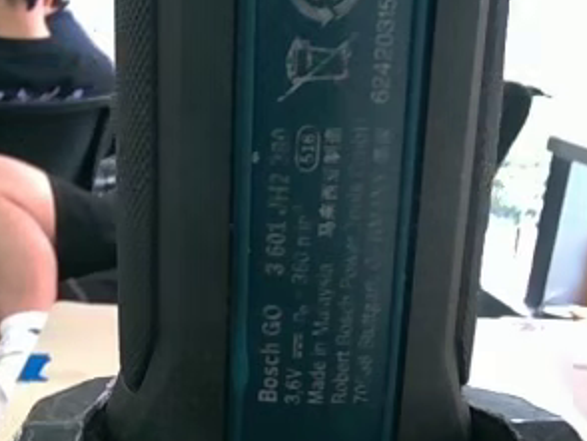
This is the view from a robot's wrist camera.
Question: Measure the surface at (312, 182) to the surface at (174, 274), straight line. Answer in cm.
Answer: 1.4 cm

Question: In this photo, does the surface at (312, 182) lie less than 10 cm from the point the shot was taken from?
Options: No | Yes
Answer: Yes

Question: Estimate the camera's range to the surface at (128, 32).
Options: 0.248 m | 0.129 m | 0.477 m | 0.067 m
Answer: 0.067 m

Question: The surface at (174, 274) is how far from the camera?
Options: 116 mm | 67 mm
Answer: 67 mm

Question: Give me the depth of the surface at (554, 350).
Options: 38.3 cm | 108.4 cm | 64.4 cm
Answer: 64.4 cm

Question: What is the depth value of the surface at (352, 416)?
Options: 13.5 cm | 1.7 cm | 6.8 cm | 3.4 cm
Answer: 6.8 cm

